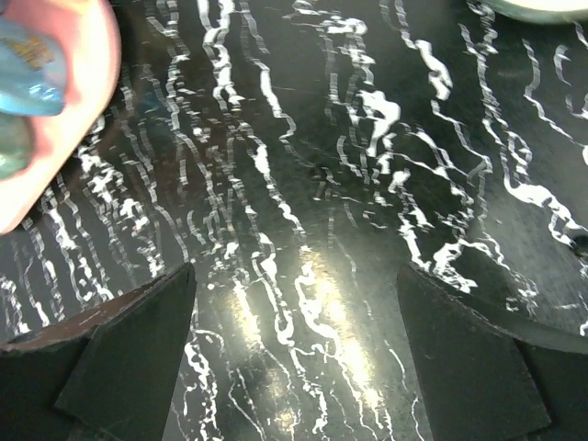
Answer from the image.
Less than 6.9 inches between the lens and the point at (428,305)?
yes
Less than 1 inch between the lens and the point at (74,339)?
no
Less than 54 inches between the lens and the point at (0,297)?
yes
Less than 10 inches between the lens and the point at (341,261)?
no
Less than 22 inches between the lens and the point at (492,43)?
yes
